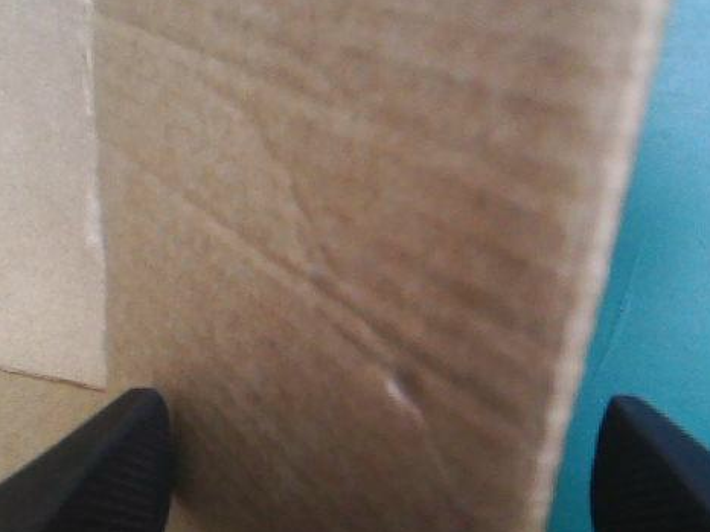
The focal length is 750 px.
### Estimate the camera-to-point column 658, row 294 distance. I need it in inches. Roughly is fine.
7

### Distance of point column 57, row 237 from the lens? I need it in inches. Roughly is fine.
8

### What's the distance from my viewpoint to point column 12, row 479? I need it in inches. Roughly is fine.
4

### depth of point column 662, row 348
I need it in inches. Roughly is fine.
7

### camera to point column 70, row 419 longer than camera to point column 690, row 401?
Yes.

